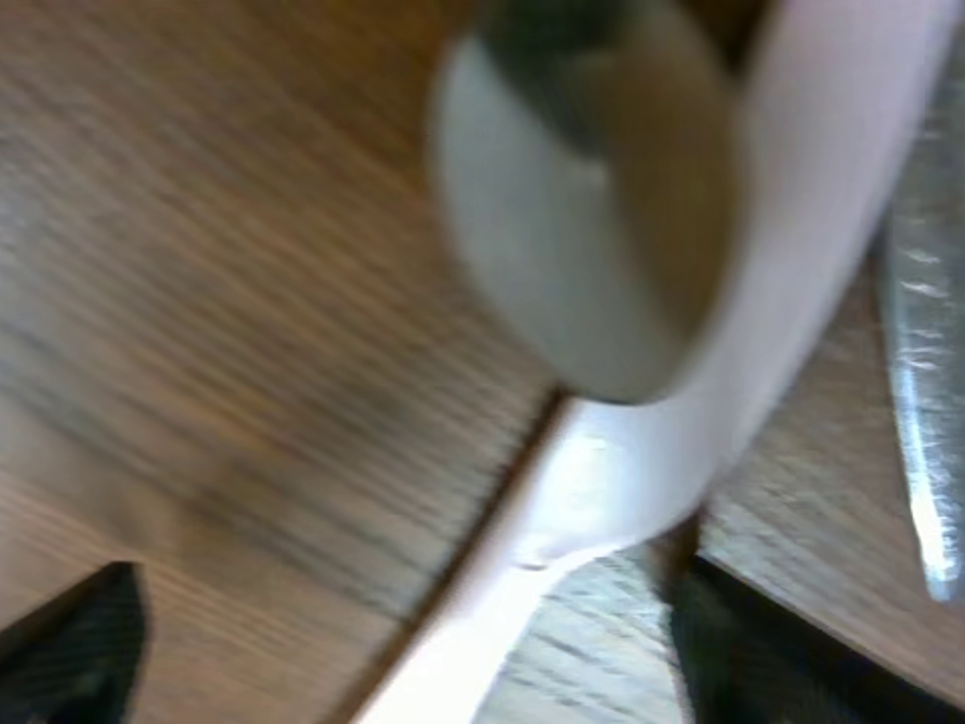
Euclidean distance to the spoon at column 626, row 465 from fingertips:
1.5 in
